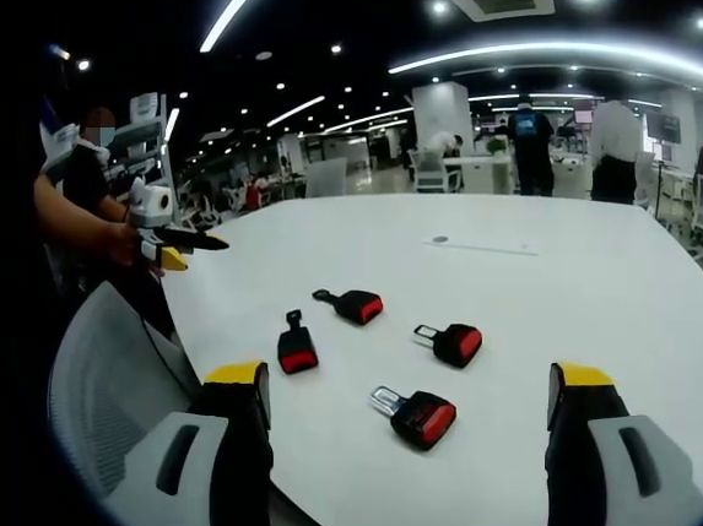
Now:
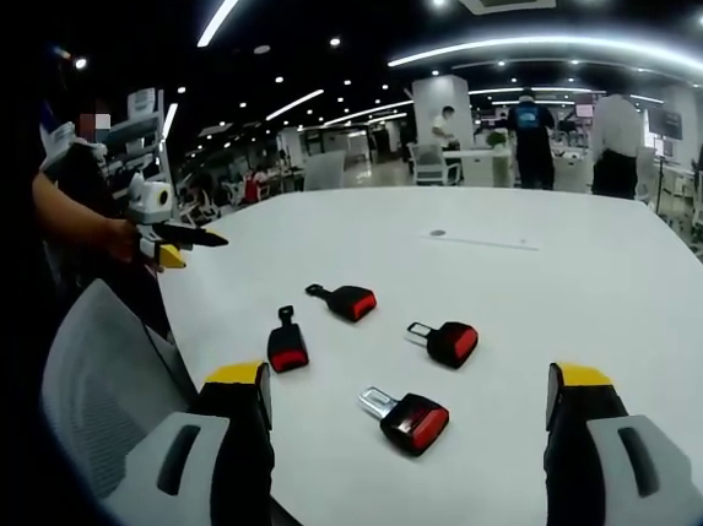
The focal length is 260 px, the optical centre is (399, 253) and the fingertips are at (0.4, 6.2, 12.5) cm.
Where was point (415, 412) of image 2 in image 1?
[423, 408]
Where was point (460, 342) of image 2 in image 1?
[465, 343]
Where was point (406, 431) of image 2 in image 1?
[415, 426]
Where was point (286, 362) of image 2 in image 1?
[296, 364]
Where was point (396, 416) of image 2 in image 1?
[406, 412]
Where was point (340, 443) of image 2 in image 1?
[351, 440]
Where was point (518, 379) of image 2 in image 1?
[521, 378]
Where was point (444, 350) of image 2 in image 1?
[450, 350]
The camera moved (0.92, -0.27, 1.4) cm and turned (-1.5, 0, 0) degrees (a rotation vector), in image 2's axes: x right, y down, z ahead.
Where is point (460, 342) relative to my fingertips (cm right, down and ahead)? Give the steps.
Match in image 1: (465, 343)
Lens distortion: small
Corrected for the turn = (465, 343) rotated by (1.5, 0, 0) degrees = (464, 335)
Disparity in y = 335 - 342 = -7 px, too small to triangulate
Depth: about 28.1 cm
Right of the camera: about 7.1 cm
Down from the camera: about 10.3 cm
Offset = (right, down, depth) - fingertips = (7.1, 10.3, 28.1) - (0.4, 6.2, 12.5) = (6.7, 4.1, 15.6) cm
If I closed now, would that point be between the fingertips? no
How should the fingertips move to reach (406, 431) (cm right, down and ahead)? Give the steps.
Match in image 1: (415, 426)
Lens distortion: too large to triangulate
Depth: about 18.2 cm
Right of the camera: about 0.6 cm
Down from the camera: about 15.0 cm
Offset = (right, down, depth) - fingertips = (0.6, 15.0, 18.2) - (0.4, 6.2, 12.5) = (0.2, 8.8, 5.7) cm
If I closed now, would that point be between the fingertips? no
